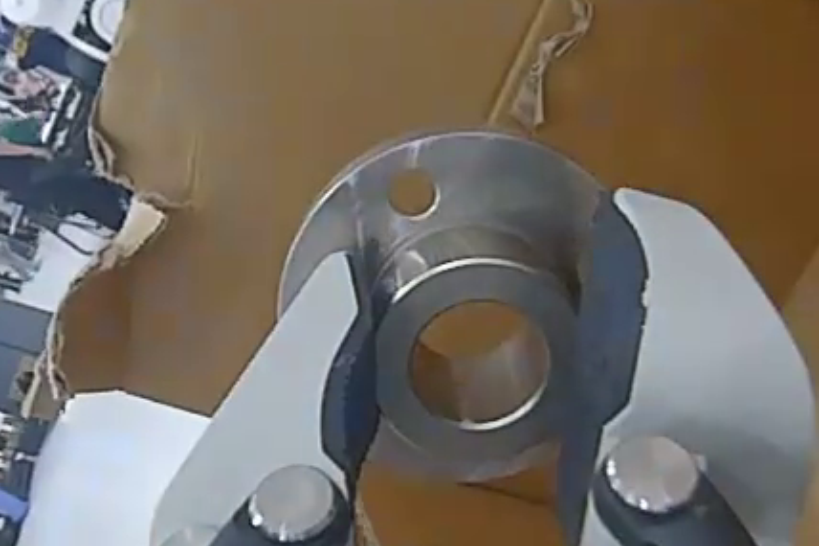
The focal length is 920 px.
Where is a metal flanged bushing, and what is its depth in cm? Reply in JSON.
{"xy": [462, 236], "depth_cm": 13.0}
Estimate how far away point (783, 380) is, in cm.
10.1
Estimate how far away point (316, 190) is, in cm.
29.8
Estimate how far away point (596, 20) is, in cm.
30.2
